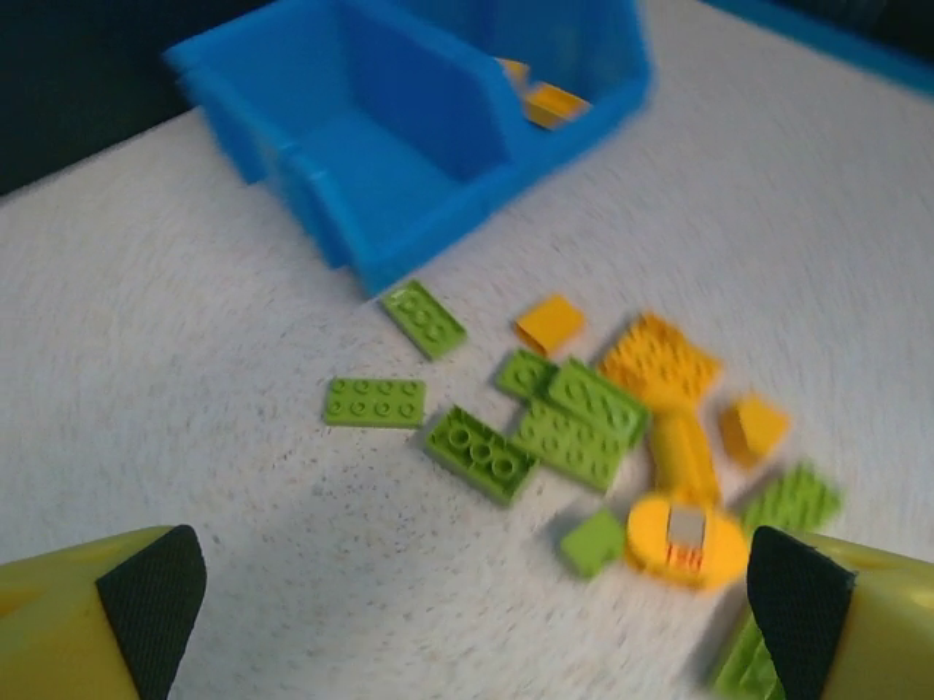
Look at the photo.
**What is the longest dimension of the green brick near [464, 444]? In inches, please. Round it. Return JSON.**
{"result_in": 3}

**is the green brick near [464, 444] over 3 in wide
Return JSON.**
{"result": false}

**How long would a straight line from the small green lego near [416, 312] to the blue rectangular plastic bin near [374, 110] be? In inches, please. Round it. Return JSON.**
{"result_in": 9}

